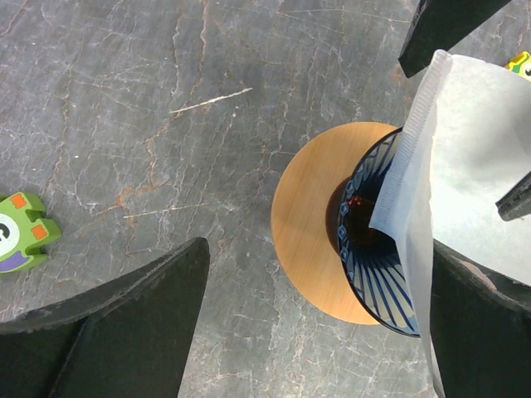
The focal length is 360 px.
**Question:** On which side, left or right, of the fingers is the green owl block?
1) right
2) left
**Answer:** 2) left

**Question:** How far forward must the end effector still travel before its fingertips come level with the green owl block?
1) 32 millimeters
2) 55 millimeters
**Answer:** 2) 55 millimeters

